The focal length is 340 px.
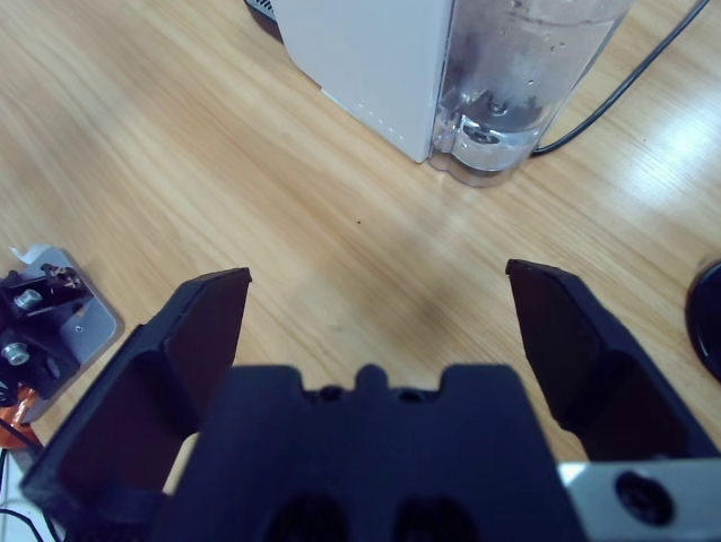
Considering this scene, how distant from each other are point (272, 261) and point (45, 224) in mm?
225

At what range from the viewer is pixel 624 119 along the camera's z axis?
0.294 m

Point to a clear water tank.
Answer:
(514, 77)

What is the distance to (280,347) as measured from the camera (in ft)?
0.862

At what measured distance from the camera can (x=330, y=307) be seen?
0.882ft

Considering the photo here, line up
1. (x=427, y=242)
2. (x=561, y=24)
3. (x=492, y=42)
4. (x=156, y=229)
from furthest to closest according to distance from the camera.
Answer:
(x=156, y=229) > (x=427, y=242) > (x=492, y=42) > (x=561, y=24)

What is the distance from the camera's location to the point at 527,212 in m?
0.277

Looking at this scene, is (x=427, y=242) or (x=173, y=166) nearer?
(x=427, y=242)

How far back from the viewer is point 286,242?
0.946 ft

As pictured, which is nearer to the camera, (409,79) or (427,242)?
(409,79)

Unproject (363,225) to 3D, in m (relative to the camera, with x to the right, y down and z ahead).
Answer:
(0.003, -0.038, 0.287)

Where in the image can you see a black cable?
[633,77]

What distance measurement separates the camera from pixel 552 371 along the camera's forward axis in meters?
0.088

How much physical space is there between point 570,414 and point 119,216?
365mm

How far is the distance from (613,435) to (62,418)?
14.11 inches

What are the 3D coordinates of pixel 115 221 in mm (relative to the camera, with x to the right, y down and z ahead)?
(-220, -45, 309)

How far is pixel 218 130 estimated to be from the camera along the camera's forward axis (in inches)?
12.92

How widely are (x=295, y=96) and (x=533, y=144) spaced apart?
220mm

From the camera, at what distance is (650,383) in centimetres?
6.2
